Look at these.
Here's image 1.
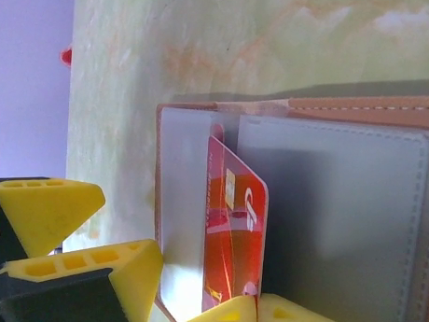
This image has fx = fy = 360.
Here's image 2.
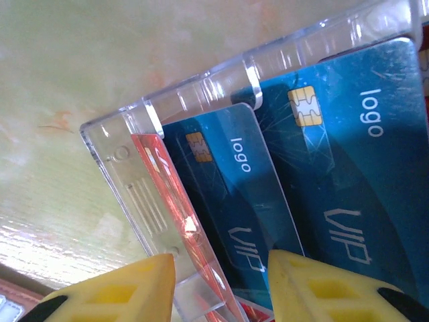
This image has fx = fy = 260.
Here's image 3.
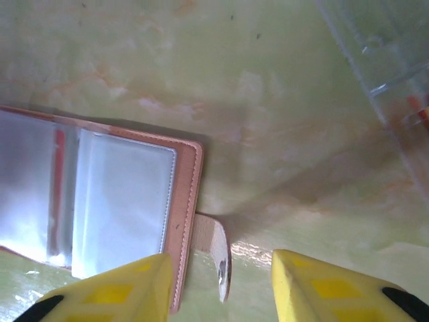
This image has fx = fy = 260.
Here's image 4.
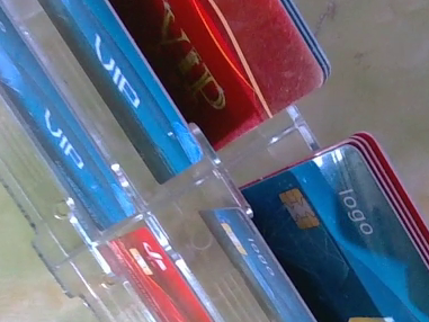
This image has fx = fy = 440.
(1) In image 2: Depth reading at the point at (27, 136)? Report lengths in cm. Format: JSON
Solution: {"answer_cm": 11.6}
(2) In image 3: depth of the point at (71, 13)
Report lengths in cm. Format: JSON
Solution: {"answer_cm": 15.7}
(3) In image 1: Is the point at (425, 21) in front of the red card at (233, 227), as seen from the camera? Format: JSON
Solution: {"answer": true}
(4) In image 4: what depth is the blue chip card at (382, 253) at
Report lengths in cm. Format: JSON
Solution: {"answer_cm": 9.3}
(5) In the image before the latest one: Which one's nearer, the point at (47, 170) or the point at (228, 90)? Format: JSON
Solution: {"answer": "point at (228, 90)"}
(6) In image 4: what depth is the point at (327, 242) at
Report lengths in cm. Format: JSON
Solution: {"answer_cm": 10.5}
